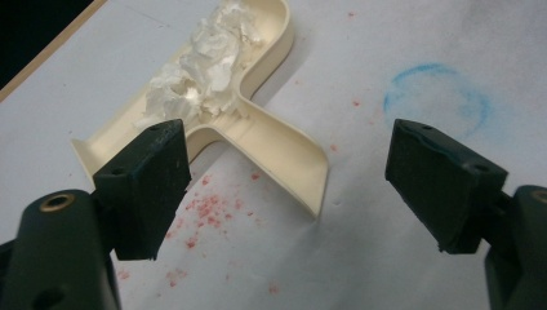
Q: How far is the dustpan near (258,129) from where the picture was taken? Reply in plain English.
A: Maybe 17.1 cm.
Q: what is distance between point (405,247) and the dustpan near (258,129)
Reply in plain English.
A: About 10.0 cm, straight-line.
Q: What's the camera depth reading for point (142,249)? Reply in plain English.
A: Estimated at 7.7 cm.
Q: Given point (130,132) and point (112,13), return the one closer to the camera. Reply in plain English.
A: point (130,132)
